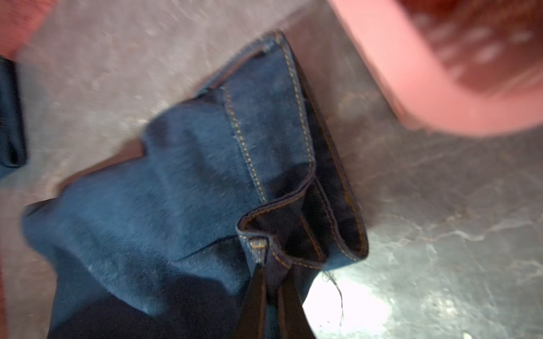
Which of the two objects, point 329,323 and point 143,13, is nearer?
point 329,323

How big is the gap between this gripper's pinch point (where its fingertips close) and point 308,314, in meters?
0.081

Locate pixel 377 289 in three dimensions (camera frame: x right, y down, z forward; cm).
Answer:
(7.2, 7.7, 12.5)

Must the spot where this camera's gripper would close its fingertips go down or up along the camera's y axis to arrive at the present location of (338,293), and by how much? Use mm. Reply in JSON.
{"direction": "down", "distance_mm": 35}

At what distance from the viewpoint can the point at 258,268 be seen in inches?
3.28

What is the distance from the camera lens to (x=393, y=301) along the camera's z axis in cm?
12.1

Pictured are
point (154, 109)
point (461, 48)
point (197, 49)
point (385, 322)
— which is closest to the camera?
point (461, 48)

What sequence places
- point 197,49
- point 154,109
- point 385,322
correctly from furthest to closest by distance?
point 154,109 > point 197,49 > point 385,322

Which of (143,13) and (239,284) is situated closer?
(239,284)

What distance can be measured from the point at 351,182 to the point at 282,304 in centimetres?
8.9

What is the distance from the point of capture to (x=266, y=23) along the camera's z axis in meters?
0.154

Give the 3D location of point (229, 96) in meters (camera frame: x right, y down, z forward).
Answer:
(-0.028, -0.047, 0.141)

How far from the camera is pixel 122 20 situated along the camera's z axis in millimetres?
236

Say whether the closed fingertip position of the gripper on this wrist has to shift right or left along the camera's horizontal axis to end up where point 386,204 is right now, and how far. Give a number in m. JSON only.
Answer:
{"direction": "right", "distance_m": 0.077}

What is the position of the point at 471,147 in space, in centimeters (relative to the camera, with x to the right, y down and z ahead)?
(11.2, -0.9, 10.5)

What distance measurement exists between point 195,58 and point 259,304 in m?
0.199

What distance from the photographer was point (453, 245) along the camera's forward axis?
10.9 centimetres

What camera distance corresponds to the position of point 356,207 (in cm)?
12.6

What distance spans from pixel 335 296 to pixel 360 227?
0.052 metres

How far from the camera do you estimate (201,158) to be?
0.468 feet

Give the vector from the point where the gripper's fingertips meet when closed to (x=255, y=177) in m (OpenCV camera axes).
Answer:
(-0.007, -0.042, 0.036)

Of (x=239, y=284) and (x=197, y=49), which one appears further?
(x=197, y=49)

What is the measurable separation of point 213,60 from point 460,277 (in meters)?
0.230

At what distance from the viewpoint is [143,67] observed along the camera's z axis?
221 mm

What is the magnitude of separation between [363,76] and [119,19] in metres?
0.297

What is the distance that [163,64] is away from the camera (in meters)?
0.207

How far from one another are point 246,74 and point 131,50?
7.23 inches
